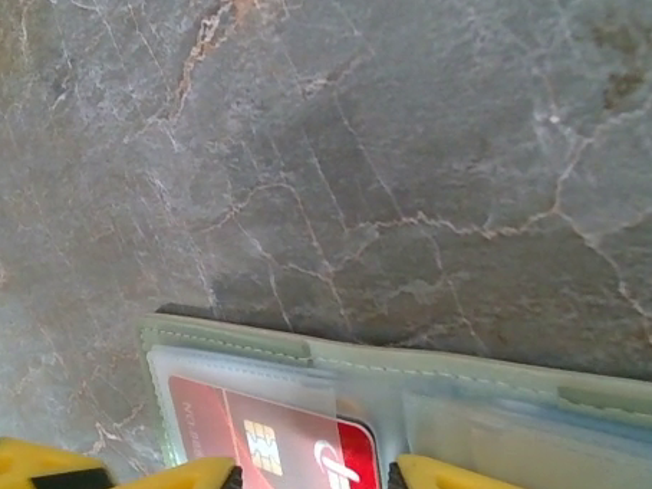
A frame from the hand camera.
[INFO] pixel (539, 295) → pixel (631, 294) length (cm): 1.1
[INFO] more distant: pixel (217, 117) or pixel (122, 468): pixel (122, 468)
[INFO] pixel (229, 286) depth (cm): 11.6
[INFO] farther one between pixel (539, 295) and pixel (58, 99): pixel (58, 99)
